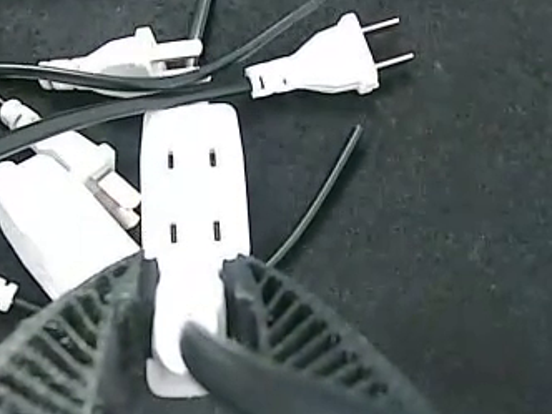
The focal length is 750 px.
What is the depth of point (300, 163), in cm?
23.2
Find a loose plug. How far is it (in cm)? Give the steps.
Pixel: (315, 70)
Edges: (313, 35), (344, 92)
Apparent size = √((344 − 313)² + (92 − 35)²) = 65 px
True size ≈ 2.0 cm
Depth = focal length × true size / apparent size = 750 × 2.0 / 65 = 23.1 cm
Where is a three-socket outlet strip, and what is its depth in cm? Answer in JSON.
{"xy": [193, 200], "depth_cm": 20.8}
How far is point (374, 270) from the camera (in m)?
0.223
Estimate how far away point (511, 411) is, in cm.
21.2
